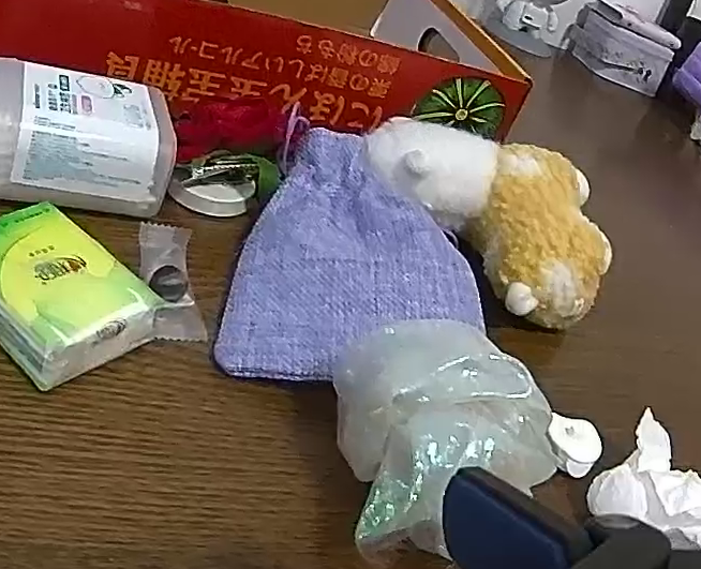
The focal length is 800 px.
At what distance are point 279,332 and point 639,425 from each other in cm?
16.2

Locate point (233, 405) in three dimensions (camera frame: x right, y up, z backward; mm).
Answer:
(-39, -41, -268)

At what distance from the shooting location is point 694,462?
0.346m

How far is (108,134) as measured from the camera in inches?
11.77

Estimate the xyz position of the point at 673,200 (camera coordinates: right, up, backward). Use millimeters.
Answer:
(273, 68, -629)

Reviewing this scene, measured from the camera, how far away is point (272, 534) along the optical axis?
0.763ft

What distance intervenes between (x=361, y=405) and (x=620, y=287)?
271 mm

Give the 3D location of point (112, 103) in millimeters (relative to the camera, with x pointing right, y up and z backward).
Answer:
(-97, 75, -314)

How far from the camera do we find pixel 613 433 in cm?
33.9

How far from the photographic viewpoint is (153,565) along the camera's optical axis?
0.208 metres

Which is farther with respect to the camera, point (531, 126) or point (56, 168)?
point (531, 126)

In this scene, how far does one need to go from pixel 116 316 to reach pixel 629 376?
254 millimetres

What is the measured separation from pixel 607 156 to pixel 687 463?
364 mm

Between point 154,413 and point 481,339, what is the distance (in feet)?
0.355

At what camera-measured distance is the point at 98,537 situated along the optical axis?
208mm

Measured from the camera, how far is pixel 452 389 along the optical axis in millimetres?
232

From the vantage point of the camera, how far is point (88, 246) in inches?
10.66

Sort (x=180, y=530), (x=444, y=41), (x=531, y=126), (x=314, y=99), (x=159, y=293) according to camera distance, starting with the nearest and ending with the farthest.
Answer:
(x=180, y=530) → (x=159, y=293) → (x=314, y=99) → (x=444, y=41) → (x=531, y=126)

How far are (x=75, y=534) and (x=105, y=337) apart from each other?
6.8 centimetres

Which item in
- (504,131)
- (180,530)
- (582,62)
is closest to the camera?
(180,530)

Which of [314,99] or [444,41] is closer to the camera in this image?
[314,99]

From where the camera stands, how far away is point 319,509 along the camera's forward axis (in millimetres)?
246

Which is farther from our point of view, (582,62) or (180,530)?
(582,62)
